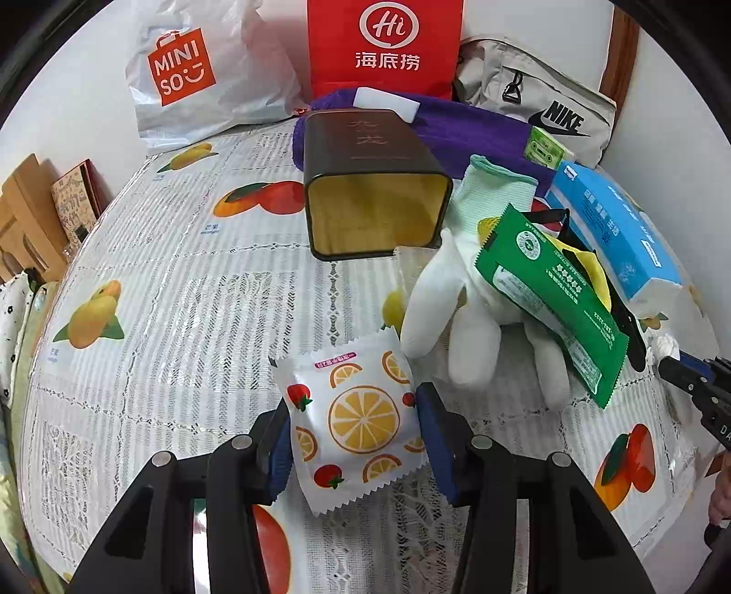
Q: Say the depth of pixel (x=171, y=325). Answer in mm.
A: About 144 mm
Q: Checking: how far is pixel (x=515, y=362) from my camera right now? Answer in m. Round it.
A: About 0.14 m
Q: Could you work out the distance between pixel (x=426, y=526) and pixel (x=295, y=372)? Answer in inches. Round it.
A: About 3 in
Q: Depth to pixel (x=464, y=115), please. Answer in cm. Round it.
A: About 33 cm
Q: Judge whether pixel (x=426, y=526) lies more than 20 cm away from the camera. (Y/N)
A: N
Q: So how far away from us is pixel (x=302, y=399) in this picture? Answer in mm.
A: About 104 mm
